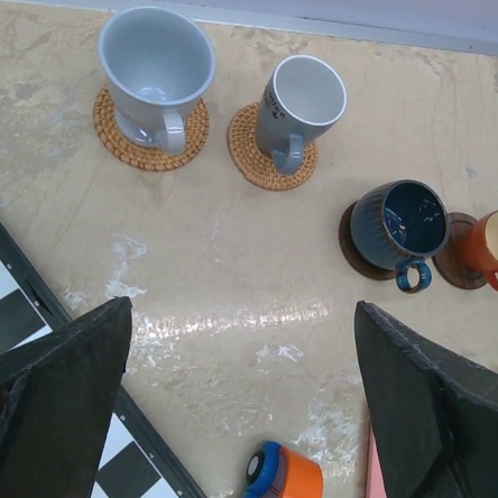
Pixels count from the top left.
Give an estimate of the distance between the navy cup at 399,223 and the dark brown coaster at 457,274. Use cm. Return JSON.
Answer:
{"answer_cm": 9.1}
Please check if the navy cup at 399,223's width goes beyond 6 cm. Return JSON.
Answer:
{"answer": true}
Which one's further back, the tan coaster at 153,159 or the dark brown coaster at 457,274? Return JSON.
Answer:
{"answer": "dark brown coaster"}
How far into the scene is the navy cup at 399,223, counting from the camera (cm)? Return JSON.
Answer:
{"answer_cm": 46.3}
